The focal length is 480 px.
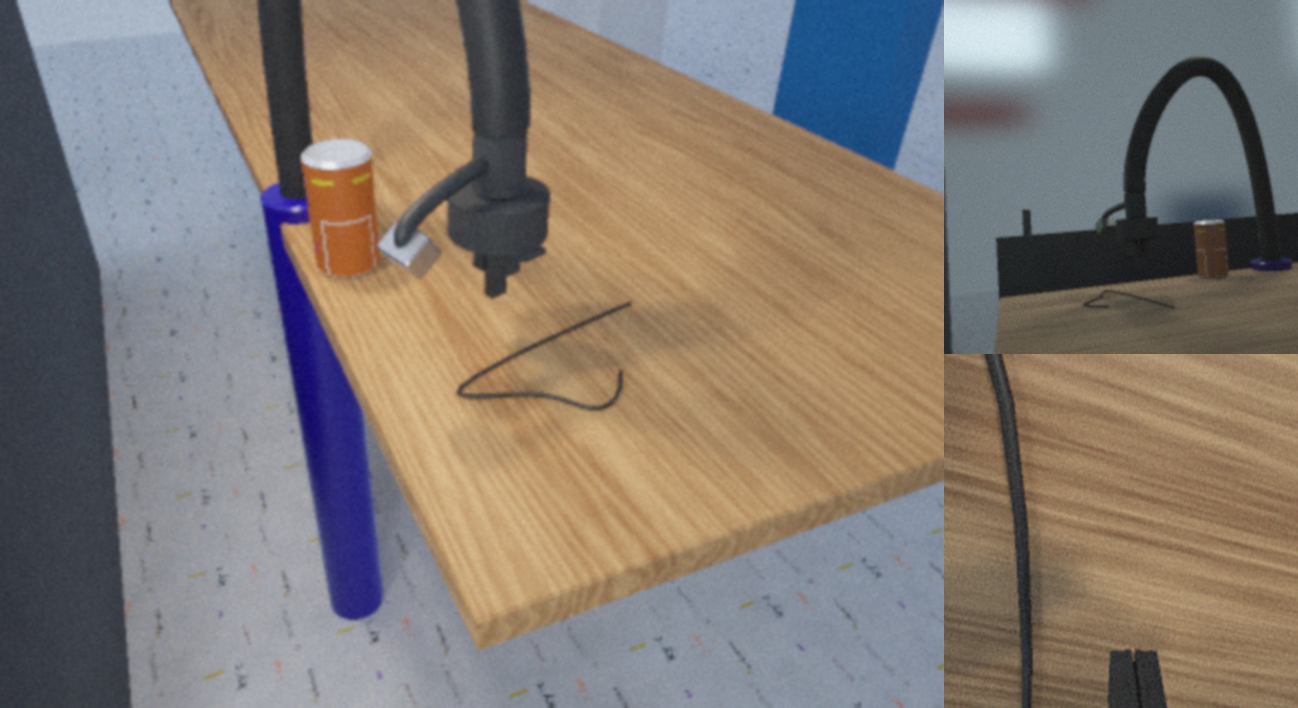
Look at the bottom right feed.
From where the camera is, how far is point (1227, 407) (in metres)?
0.127

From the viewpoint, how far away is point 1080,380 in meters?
0.118

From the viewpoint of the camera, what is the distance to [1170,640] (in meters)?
0.175

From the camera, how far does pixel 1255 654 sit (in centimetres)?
18.4

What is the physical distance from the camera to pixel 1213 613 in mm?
169

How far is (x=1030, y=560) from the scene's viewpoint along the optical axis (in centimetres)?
14.8

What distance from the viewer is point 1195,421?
0.419ft
